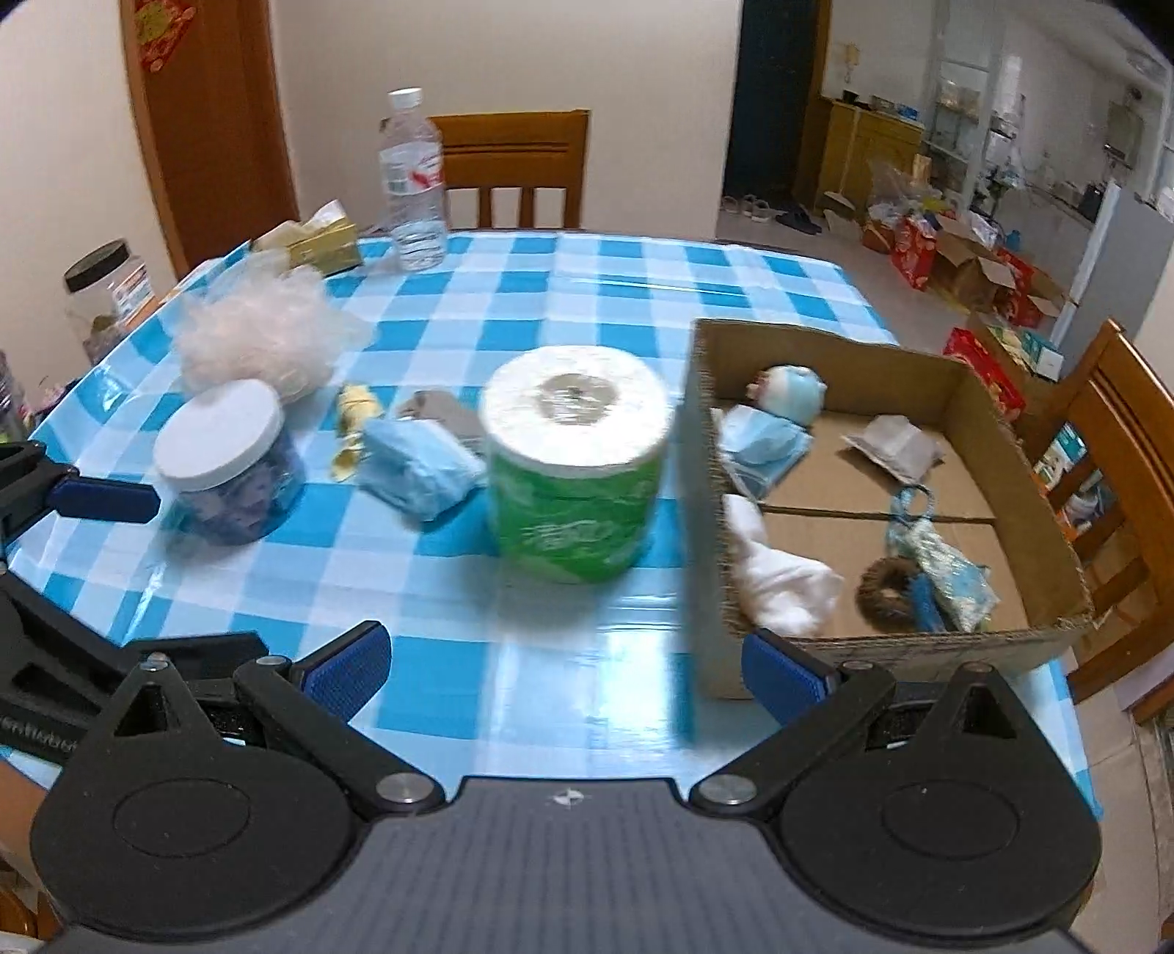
[request] For the tissue pack and the pink fluffy ball to be equally far from the camera by moving only the pink fluffy ball, should the pink fluffy ball go toward the camera or away from the camera?
[reply] Away from the camera.
[request] If the white-lidded jar and the green-wrapped toilet roll exchange spots in this image, where does the white-lidded jar sit relative to the green-wrapped toilet roll, left or right?
[reply] Right.
[request] If someone who confuses left with right were asked to point at the object on the left here, which would they point at, the green-wrapped toilet roll or the grey pouch seen at (896, 445)?
[reply] The grey pouch.
[request] If a ripple spread out evenly in all directions from the camera, which object would it pass first, the tissue pack or the white-lidded jar?
[reply] The white-lidded jar.
[request] Seen from the camera, which direction should I sweep my arm to get from the pink fluffy ball over to the patterned pouch seen at (947, 566): right or left?
[reply] Right.
